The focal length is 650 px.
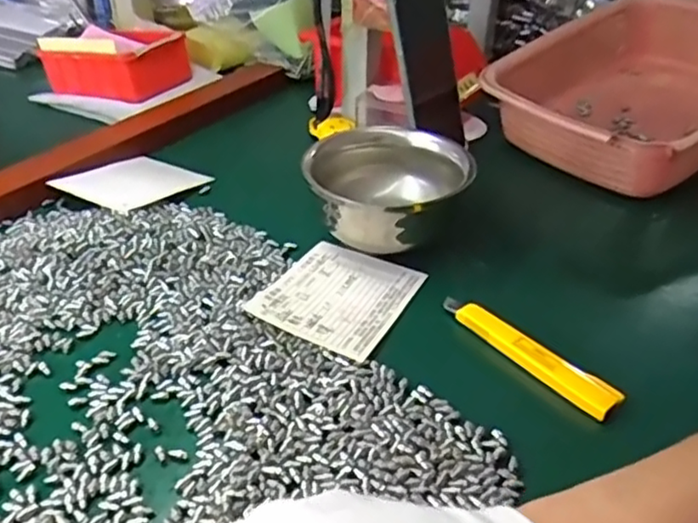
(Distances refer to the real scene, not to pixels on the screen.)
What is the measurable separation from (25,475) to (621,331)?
368 millimetres

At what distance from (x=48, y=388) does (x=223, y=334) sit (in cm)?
10.5

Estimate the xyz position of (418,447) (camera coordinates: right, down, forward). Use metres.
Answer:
(0.037, 0.098, 0.345)

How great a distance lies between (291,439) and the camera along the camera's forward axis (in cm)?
35.2

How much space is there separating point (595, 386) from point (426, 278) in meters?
0.146

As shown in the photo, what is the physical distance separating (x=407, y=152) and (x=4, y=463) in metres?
0.351

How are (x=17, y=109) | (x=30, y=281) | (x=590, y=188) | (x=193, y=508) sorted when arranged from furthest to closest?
1. (x=17, y=109)
2. (x=590, y=188)
3. (x=30, y=281)
4. (x=193, y=508)

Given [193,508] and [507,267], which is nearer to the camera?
[193,508]

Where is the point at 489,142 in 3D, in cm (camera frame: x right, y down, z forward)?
(14.1, -12.0, 65.5)

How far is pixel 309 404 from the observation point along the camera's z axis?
371 mm

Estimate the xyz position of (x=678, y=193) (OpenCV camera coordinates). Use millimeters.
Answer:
(299, -62, 588)

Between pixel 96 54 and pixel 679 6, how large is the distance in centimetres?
61.7

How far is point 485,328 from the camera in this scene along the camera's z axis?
0.416 metres

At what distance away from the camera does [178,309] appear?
17.34 inches

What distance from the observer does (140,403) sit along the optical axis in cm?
37.6

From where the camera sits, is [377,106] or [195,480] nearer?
[195,480]

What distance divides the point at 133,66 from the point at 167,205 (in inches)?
8.01

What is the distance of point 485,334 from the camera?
0.416m

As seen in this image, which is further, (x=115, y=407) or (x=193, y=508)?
(x=115, y=407)

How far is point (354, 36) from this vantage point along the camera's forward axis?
1.982ft

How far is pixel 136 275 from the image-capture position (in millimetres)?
461

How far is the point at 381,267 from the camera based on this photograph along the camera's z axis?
1.591ft

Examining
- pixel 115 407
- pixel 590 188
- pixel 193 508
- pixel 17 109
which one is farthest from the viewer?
pixel 17 109
